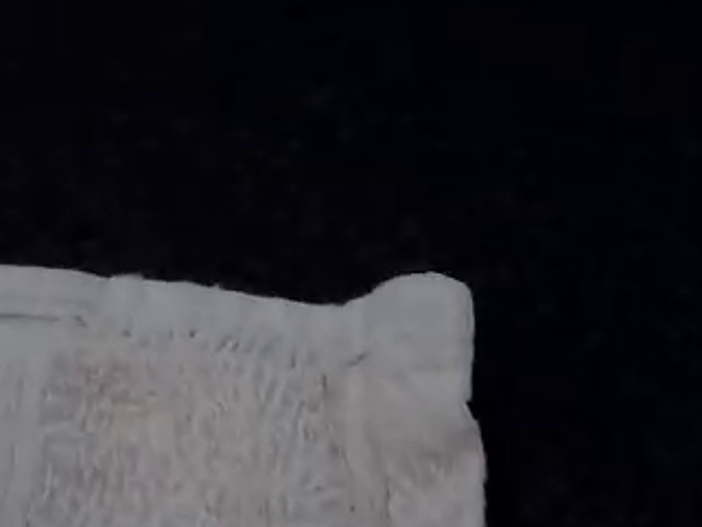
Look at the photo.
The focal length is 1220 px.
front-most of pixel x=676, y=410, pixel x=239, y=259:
pixel x=676, y=410
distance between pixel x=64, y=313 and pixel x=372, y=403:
5 centimetres
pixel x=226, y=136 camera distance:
18 centimetres
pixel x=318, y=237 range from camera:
17 centimetres
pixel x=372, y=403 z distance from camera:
15 centimetres
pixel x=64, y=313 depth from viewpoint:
17 centimetres
